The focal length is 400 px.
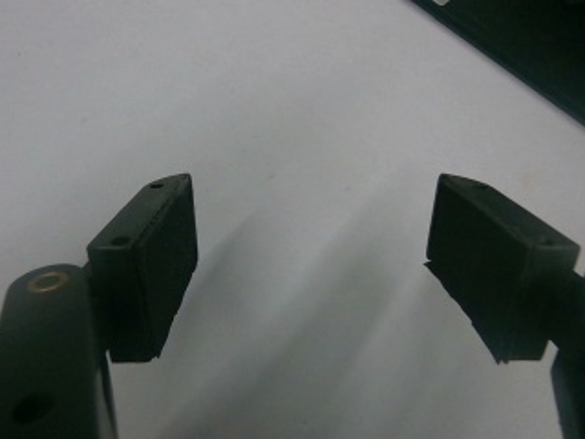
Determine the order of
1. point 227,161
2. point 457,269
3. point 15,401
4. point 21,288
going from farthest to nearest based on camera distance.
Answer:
point 227,161 > point 457,269 > point 21,288 > point 15,401

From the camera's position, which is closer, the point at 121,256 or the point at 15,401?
the point at 15,401

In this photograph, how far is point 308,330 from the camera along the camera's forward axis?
0.355 feet

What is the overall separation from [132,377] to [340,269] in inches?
2.45

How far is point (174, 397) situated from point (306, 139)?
3.35 inches

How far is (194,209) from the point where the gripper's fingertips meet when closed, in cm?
3.4

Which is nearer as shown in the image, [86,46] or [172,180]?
[172,180]

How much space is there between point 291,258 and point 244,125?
0.048m

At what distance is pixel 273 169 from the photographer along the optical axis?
4.95 inches

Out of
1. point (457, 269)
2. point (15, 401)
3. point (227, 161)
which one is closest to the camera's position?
point (15, 401)

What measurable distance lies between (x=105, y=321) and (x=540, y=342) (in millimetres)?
82

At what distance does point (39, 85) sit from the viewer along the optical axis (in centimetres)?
12.8

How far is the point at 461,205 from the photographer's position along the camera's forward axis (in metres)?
0.089

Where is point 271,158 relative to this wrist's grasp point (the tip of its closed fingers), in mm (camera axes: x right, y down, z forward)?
(-10, -15, 19)

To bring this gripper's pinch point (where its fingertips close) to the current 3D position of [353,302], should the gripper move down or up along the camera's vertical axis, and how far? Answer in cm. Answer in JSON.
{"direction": "down", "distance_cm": 2.8}

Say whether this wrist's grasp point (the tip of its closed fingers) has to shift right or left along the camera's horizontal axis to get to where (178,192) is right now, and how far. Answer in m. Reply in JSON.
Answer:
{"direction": "left", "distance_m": 0.030}

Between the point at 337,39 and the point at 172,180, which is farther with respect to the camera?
the point at 337,39

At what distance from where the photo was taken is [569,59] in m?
0.159

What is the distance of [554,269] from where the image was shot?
0.234 feet

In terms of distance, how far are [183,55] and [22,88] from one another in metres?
0.053

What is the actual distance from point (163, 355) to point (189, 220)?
0.117ft

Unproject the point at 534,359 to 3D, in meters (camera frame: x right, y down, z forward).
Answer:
(0.047, 0.027, 0.077)

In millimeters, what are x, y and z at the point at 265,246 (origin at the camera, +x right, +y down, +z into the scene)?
(-8, 8, 116)

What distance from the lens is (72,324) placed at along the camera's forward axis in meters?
0.060

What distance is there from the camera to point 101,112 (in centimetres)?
12.6

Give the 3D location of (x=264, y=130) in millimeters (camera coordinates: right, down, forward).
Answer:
(-9, -29, 131)

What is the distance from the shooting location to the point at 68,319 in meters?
0.061
